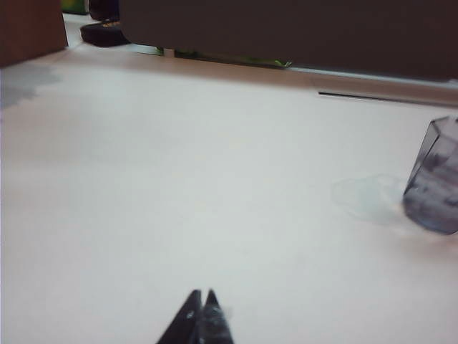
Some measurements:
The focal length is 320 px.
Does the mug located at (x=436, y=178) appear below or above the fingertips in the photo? above
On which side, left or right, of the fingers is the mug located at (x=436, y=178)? right
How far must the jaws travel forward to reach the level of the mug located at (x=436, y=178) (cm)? 21.3 cm
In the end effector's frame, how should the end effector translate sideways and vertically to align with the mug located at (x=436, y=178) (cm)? 20.3 cm right, 8.0 cm down
